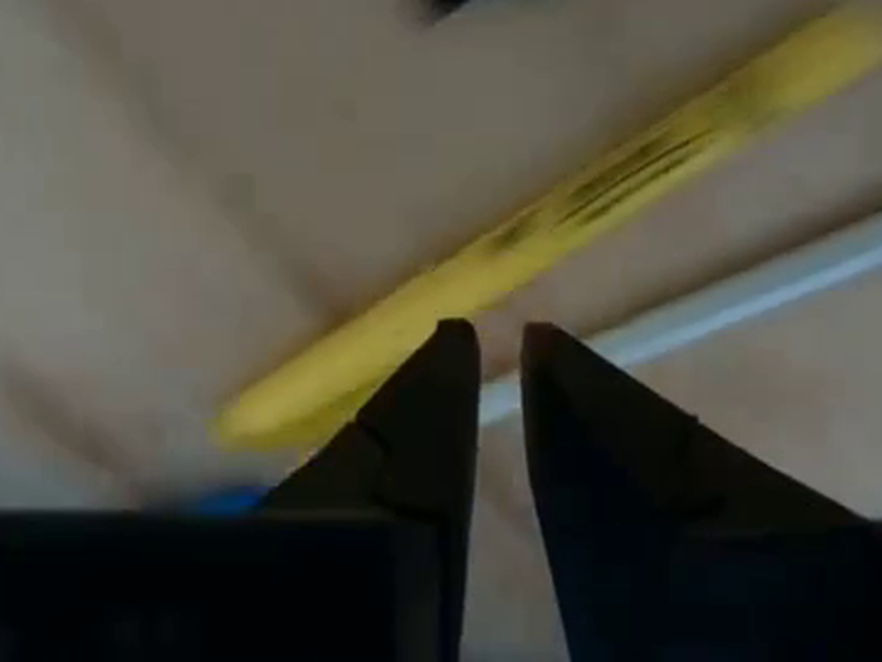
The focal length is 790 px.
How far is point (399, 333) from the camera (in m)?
0.15
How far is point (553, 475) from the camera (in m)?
0.09
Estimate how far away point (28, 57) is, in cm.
12.7
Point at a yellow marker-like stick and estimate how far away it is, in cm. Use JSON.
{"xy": [296, 406], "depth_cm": 16.3}
